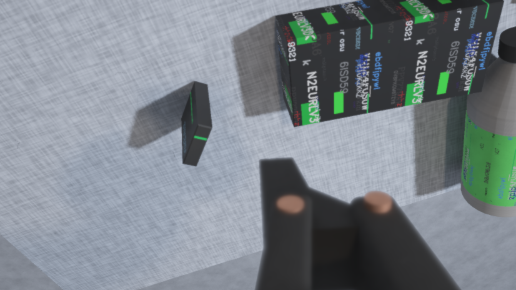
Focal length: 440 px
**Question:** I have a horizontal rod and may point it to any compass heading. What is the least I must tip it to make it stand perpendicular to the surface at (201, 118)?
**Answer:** 0°

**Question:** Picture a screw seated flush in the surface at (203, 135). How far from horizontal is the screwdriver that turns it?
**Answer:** 90°

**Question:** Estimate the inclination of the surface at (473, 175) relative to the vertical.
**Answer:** 15°

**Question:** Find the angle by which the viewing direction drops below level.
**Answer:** 50°

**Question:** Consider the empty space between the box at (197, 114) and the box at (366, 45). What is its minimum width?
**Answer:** 6 cm

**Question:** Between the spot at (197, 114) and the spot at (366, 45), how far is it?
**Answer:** 12 cm

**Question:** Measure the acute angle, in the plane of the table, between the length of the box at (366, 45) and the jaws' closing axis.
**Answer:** 4°

